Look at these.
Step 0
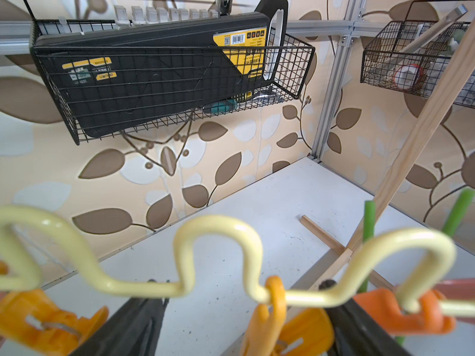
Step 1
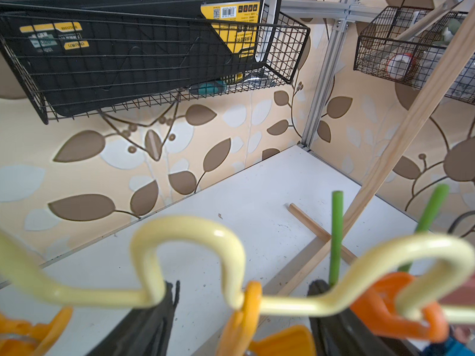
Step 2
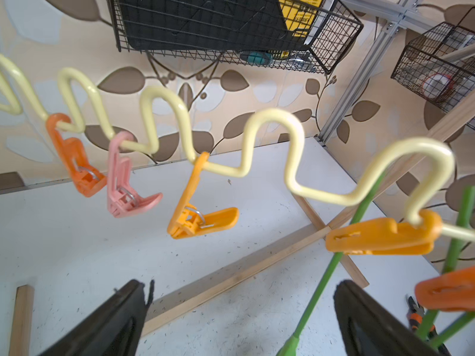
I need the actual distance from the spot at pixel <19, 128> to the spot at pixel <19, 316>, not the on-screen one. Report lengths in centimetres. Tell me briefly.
Approximately 30.5 cm.
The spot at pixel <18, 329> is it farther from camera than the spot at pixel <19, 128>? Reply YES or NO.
NO.
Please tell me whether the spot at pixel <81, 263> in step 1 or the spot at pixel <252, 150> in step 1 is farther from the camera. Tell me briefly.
The spot at pixel <252, 150> in step 1, it's more distant.
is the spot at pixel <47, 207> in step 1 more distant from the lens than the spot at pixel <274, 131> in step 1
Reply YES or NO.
NO.
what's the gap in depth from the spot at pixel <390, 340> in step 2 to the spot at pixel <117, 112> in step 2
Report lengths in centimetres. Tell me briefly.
Around 37.2 cm deeper.
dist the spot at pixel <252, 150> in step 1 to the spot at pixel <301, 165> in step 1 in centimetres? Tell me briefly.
Approximately 18.7 cm.
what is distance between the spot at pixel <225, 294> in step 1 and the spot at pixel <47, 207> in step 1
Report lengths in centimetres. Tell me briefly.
They're about 48.1 cm apart.
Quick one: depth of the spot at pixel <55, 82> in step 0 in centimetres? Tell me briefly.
Close to 18.1 cm.
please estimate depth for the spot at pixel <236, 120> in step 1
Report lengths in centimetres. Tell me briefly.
The camera is 56.7 cm from the spot at pixel <236, 120> in step 1.
